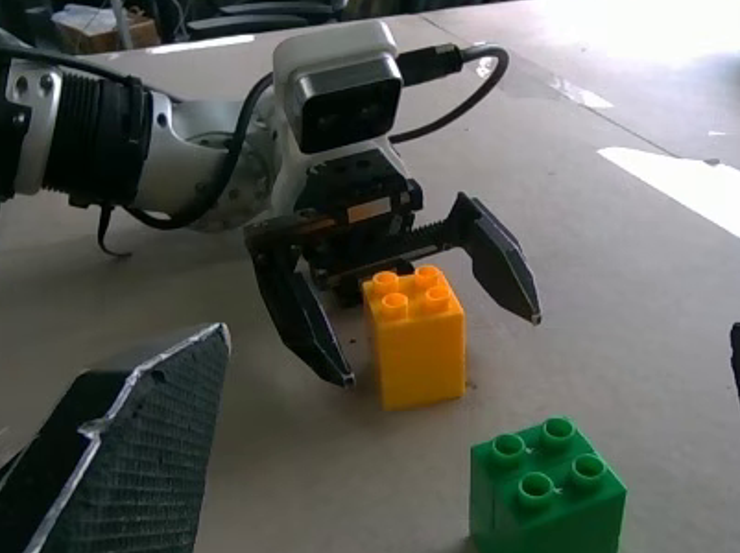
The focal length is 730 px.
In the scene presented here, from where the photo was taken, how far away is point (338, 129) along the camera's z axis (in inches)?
11.37

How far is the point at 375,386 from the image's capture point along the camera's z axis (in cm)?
28.3

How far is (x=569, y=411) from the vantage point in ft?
0.858

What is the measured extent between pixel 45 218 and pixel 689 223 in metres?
0.353

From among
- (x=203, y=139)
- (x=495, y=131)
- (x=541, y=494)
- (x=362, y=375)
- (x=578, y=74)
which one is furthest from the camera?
(x=578, y=74)

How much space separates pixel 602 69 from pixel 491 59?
96 millimetres

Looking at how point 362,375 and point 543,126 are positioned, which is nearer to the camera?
point 362,375

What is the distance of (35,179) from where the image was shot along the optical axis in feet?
1.088

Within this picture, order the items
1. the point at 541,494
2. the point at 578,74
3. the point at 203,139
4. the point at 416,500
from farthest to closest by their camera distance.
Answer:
the point at 578,74
the point at 203,139
the point at 416,500
the point at 541,494

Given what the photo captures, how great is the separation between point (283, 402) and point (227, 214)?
0.121 meters

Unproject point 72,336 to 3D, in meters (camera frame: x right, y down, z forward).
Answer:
(-0.128, 0.026, 0.324)

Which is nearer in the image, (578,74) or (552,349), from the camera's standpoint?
(552,349)

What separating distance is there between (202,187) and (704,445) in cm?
24.5

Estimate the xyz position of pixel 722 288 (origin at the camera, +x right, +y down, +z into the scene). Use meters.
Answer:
(0.158, 0.006, 0.318)

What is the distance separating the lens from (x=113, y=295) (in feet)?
1.147

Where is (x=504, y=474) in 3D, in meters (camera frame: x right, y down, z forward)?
(0.036, 0.053, 0.192)

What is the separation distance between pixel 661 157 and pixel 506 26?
1.165ft

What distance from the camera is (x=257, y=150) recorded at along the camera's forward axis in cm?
35.4

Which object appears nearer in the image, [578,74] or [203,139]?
[203,139]

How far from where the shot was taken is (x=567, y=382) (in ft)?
0.903

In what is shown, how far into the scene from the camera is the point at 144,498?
76mm

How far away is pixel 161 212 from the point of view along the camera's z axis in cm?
36.5

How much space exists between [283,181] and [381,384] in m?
0.105
